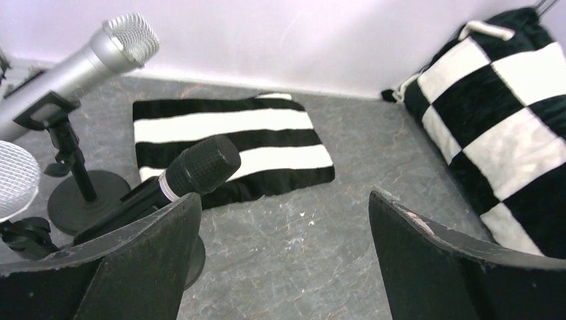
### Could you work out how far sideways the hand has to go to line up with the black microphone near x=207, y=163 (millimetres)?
Left by 66 millimetres.

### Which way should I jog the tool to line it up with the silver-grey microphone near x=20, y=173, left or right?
Left.

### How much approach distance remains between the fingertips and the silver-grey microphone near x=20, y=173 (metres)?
0.022 metres.

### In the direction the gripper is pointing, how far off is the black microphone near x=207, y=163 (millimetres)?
75 millimetres.

